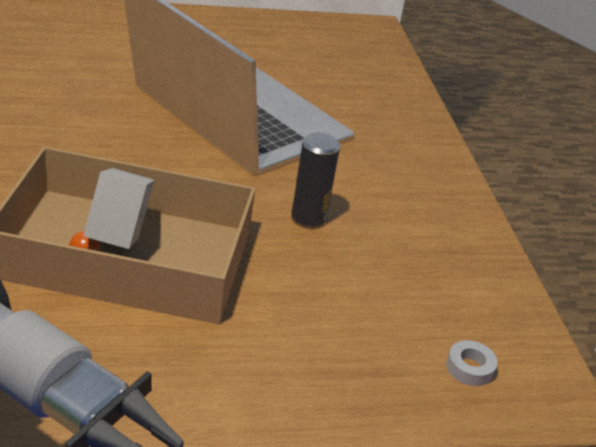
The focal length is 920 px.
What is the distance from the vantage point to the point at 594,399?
1127mm

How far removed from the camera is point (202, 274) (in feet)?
3.614

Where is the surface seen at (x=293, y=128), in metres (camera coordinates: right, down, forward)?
(-0.007, -0.158, 1.524)

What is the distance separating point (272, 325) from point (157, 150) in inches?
16.42

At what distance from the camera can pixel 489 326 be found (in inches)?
47.60

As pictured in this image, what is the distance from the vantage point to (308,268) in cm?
125.5

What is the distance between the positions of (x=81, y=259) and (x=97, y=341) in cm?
10.2

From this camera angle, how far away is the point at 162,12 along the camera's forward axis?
1.400 meters

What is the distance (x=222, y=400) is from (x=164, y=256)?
0.260 m

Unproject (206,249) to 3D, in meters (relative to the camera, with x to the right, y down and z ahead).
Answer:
(-0.125, 0.035, 1.255)

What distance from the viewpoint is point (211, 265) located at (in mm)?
1228

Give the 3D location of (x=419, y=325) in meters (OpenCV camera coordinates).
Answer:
(0.157, 0.132, 1.192)

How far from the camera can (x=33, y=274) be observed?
3.745ft

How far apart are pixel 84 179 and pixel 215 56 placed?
26.0 cm

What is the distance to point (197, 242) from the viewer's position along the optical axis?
4.147 feet

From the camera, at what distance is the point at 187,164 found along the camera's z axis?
141.9 centimetres

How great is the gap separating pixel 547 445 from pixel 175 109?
80.2cm
